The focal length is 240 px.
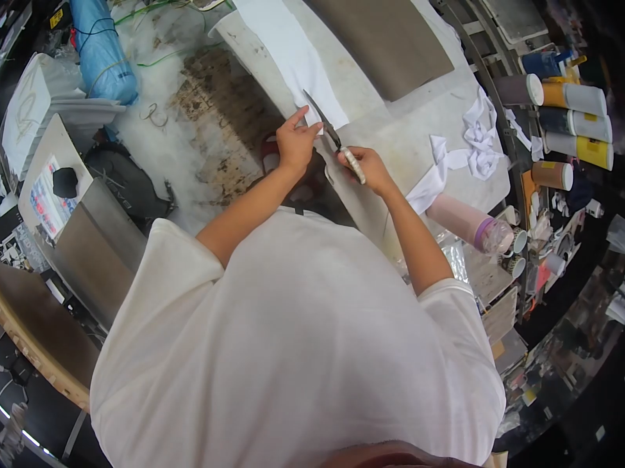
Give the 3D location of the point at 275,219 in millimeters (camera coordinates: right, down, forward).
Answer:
(-63, -25, 413)

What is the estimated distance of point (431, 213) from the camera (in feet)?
1.957

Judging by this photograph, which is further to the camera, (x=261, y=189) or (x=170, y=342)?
(x=261, y=189)

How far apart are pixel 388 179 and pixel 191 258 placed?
1.246 feet

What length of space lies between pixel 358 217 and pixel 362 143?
0.602ft

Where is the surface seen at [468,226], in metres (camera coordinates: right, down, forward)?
(0.333, -0.014, 0.436)

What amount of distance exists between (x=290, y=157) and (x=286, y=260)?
20.7 centimetres

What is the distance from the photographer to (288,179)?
0.428 m

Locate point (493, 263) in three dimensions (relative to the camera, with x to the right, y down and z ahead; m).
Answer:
(0.698, 0.115, 0.732)

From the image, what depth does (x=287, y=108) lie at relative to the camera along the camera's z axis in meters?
0.475

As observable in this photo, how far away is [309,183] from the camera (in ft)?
4.083

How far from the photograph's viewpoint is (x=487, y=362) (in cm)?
20.6

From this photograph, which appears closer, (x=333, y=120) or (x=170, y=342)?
(x=170, y=342)

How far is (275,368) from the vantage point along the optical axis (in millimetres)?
169

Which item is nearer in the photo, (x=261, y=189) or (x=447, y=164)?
(x=261, y=189)

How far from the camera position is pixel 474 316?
0.994ft

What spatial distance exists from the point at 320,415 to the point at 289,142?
414 mm

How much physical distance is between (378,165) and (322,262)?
0.808 feet

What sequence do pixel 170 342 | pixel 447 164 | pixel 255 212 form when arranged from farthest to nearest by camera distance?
1. pixel 447 164
2. pixel 255 212
3. pixel 170 342

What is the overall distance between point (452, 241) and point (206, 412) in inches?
29.37

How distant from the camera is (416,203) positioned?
0.589 m

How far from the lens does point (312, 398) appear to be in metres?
0.153

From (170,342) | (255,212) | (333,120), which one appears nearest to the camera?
(170,342)
